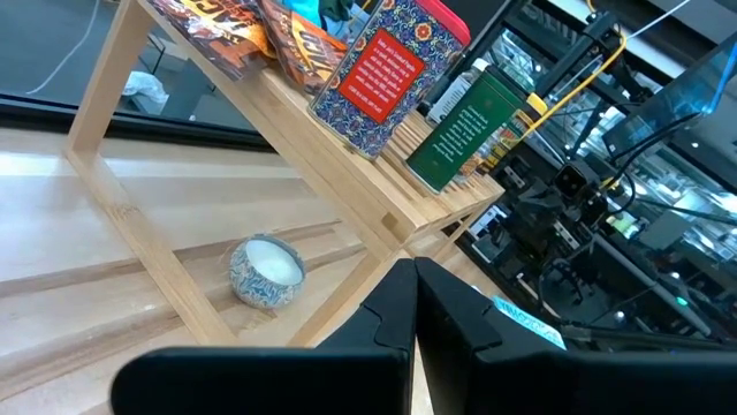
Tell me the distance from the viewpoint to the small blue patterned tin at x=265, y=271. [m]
0.295 meters.
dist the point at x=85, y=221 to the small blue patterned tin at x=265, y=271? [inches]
5.2 inches.
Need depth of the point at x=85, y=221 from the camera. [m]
0.267 meters.
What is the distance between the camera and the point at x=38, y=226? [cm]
24.4 centimeters.
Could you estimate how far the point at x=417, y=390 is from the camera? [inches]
13.5 inches.
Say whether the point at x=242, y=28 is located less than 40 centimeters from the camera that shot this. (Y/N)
Y.
